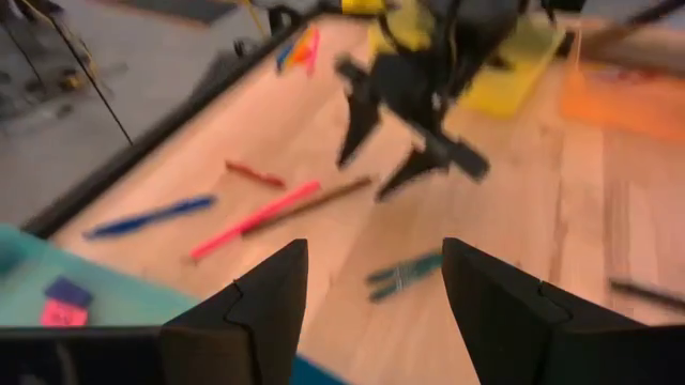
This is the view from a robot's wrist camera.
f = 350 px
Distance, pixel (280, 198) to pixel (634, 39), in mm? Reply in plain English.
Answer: From pixel (280, 198) to pixel (634, 39) it is 586 mm.
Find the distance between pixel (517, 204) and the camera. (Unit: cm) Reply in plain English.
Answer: Pixel (517, 204) is at a depth of 38.6 cm.
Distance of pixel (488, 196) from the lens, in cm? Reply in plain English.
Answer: The z-distance from the camera to pixel (488, 196) is 39.5 cm.
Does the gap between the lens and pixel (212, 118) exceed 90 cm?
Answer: no
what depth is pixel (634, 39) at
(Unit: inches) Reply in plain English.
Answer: From where the picture was taken, pixel (634, 39) is about 20.7 in away.
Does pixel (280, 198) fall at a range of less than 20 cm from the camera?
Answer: no
